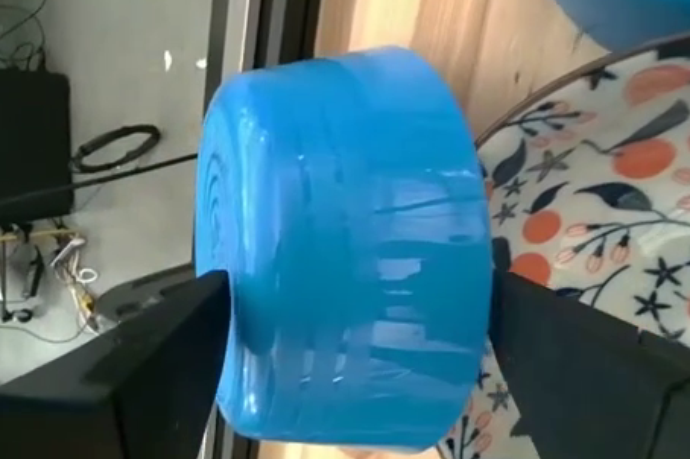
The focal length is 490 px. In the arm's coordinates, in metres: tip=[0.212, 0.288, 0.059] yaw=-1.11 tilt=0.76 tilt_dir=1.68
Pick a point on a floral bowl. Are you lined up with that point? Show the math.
Floral bowl: pixel (648, 236)
Spot straight below the gripper: (362, 295)
Gap right in the picture ≈ 0.045 m
Gap up in the picture ≈ 0.011 m
Picture right, in the arm's axes = (cos(yaw), sin(yaw)) = (cos(-1.11), sin(-1.11)) = (0.445, -0.896)
Picture up, in the arm's axes = (-sin(yaw), cos(yaw)) = (0.896, 0.445)
Move = gap right × picture right + gap up × picture up = 0.045 × (0.445, -0.896) + 0.011 × (0.896, 0.445) = (0.030, -0.035) m
New position = tip + move = (0.212, 0.288) + (0.030, -0.035) = (0.242, 0.253) m
Distance to move = √(0.030² + (-0.035)²) = 0.046 m
Lined up (within 0.02 m)? 0.046 ≥ 0.02, so no
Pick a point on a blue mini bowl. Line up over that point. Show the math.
Blue mini bowl: pixel (342, 243)
Spot straight below the gripper: (362, 295)
Gap right in the picture ≈ 0.007 m, after correcting for the viewing angle (in raw pixels, the point is left of the landing spot)
Gap up in the picture ≈ 0.016 m
Picture right, in the arm's axes = (cos(yaw), sin(yaw)) = (cos(-1.11), sin(-1.11)) = (0.445, -0.896)
Picture up, in the arm's axes = (-sin(yaw), cos(yaw)) = (0.896, 0.445)
Move = gap right × picture right + gap up × picture up = 0.007 × (0.445, -0.896) + 0.016 × (0.896, 0.445) = (0.017, 0.001) m
New position = tip + move = (0.212, 0.288) + (0.017, 0.001) = (0.229, 0.289) m
Distance to move = √(0.017² + 0.001²) = 0.017 m
Already lined up (within 0.02 m)? 0.017 < 0.02, so yes
